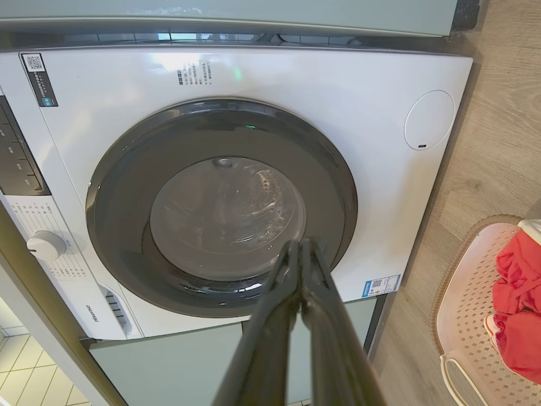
1. Distance of the spot at pixel [62, 36] from the lens?
Somewhere near 40.4 cm.
2. What's the 3D distance the spot at pixel [9, 235] to the spot at pixel [266, 146]?
~48.7 cm
3. i need the depth for the spot at pixel [9, 235]
Depth: 52.2 cm.
4. What's the range from the camera to the spot at pixel [66, 354]?
The camera is 65.9 cm from the spot at pixel [66, 354].
5. What distance is the spot at pixel [216, 39] from the camera at?
That's 43.3 cm.
